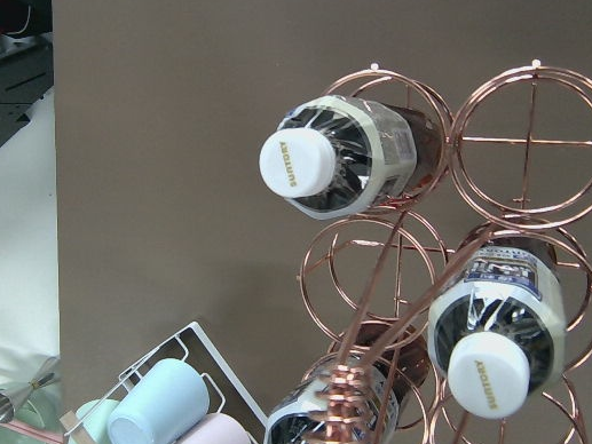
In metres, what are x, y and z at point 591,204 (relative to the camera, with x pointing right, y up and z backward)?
(0.281, 0.017, -0.513)

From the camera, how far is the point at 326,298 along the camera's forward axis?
593mm

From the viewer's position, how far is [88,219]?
62.7cm

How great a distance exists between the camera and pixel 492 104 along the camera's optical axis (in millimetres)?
511

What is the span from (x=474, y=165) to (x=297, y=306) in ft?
0.795

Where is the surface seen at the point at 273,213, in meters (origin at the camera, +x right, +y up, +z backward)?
(-0.025, 0.009, -0.581)

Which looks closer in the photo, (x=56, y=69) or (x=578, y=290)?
(x=578, y=290)

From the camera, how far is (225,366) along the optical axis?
24.84 inches

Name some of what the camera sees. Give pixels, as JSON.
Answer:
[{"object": "copper wire basket", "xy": [531, 141]}]

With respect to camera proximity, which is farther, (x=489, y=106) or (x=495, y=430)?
(x=495, y=430)

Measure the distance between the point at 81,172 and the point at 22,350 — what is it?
0.377 m

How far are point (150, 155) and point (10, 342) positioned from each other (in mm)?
451

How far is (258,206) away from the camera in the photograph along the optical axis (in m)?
0.583

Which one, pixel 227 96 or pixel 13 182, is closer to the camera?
pixel 227 96

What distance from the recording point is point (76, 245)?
63.9 centimetres

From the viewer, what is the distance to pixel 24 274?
0.787 meters

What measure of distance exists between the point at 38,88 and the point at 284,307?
0.437 meters

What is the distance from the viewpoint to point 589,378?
0.554 meters
